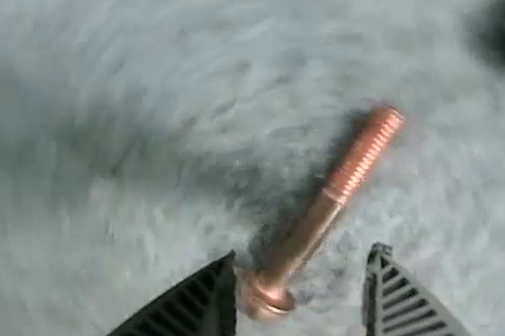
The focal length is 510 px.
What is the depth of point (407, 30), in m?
0.144
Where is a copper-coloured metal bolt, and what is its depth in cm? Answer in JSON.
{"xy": [269, 300], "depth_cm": 17.3}
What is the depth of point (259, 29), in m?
0.148
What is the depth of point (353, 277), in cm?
17.0
